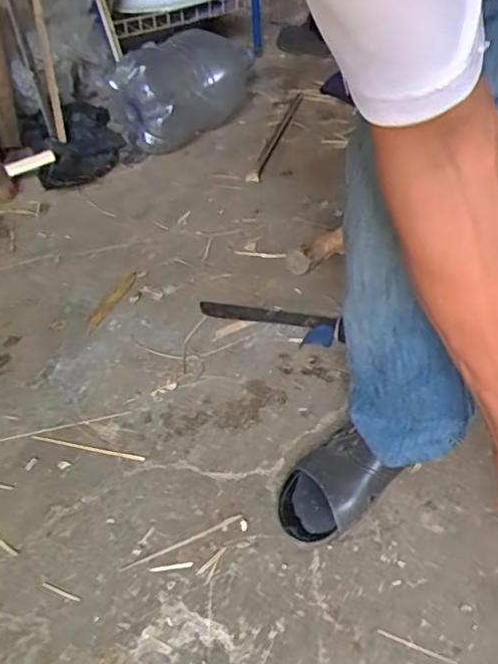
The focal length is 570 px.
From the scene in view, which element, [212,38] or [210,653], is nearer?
[210,653]

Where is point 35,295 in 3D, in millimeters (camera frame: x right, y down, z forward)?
(-407, -70, 1086)

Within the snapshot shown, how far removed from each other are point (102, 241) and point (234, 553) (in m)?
0.75

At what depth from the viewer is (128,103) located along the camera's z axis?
1.39m

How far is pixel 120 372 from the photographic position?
936 mm

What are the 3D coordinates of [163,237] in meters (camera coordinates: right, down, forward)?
(-0.182, -0.203, 1.216)

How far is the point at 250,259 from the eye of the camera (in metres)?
1.11

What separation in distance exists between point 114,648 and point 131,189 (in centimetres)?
103.2

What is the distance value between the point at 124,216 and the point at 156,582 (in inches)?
32.76

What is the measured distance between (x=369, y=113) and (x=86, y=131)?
137.8cm

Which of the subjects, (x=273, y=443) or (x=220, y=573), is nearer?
(x=220, y=573)

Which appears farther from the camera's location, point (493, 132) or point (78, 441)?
point (78, 441)

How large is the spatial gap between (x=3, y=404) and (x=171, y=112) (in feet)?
2.72

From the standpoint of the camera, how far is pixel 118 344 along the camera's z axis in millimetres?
981

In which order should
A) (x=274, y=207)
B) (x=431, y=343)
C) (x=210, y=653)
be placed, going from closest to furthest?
(x=431, y=343) → (x=210, y=653) → (x=274, y=207)

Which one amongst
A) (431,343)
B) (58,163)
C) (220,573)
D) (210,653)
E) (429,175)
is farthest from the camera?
(58,163)

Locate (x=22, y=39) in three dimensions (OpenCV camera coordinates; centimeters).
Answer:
(-55.9, -72.3, 139.6)

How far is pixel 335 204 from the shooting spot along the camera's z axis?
1249 millimetres

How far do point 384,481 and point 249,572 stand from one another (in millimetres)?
201

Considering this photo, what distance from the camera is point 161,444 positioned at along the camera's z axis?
833 mm

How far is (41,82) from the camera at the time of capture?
1433mm

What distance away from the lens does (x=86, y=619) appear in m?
0.67

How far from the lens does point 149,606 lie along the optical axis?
26.43 inches
